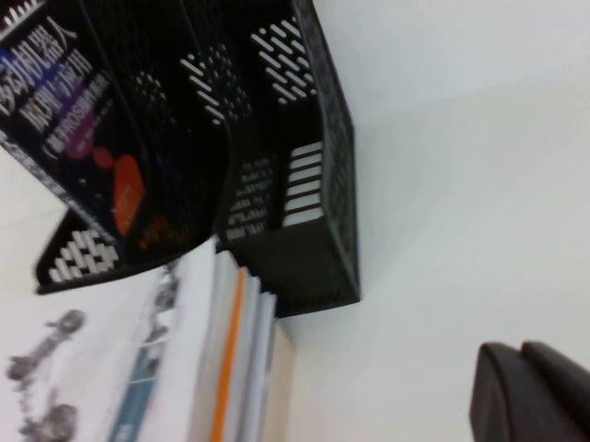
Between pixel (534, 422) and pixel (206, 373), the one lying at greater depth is pixel (206, 373).
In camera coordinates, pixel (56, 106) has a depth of 459 mm.
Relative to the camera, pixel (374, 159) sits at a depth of 576 mm.
